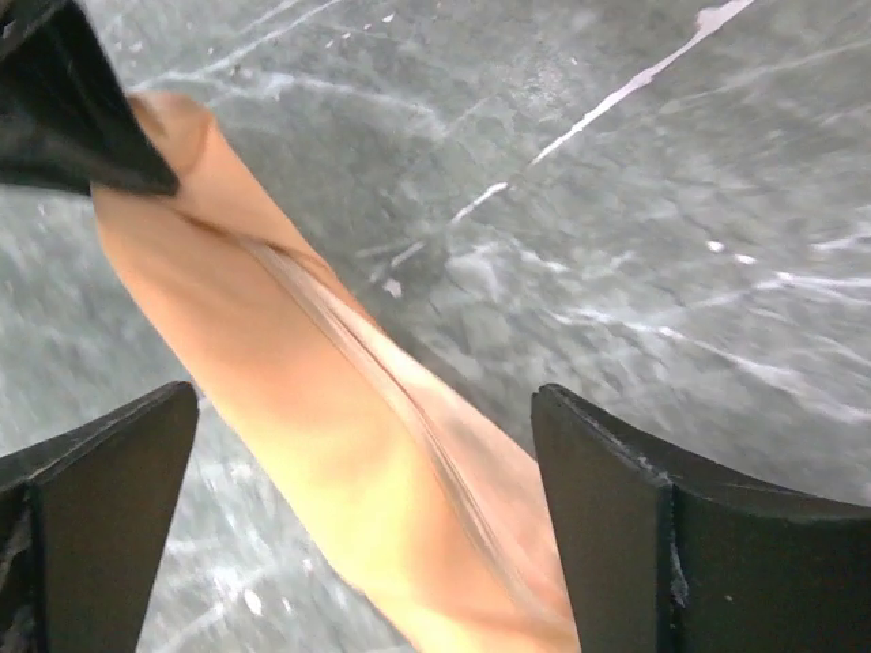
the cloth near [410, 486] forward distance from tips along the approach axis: 1.4 centimetres
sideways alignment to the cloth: right: 1.5 centimetres
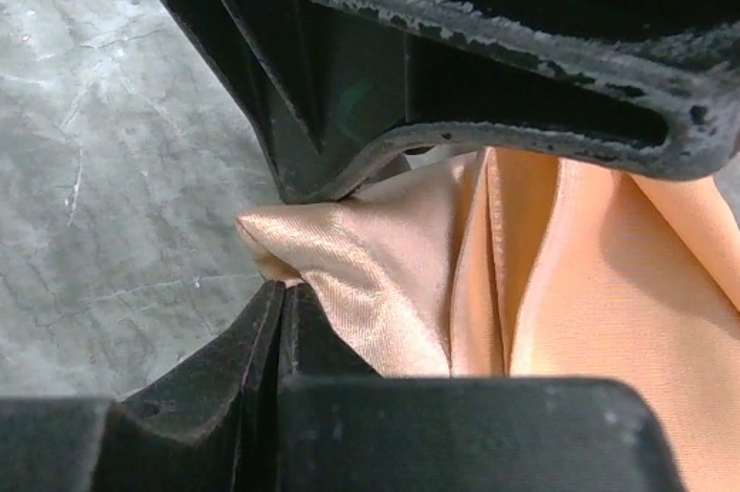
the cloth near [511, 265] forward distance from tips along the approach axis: 1.4 centimetres
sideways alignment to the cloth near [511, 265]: right: 5.8 centimetres
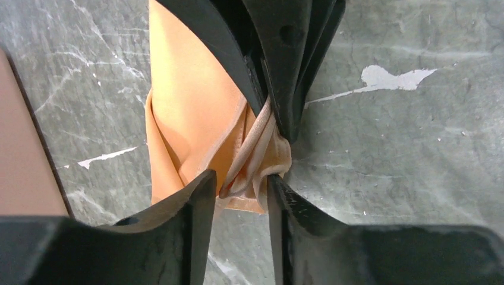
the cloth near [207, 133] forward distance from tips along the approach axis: 4.3 centimetres
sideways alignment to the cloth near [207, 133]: left: 2.7 centimetres
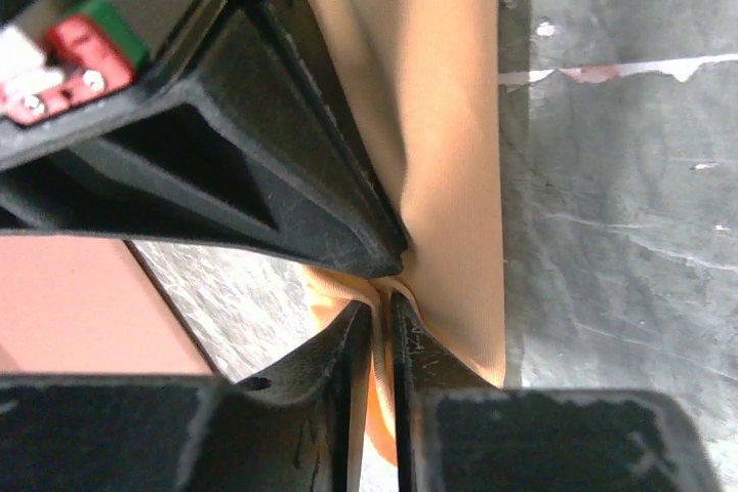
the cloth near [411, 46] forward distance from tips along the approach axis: 1.5 centimetres
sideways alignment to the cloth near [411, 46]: right: 0.9 centimetres
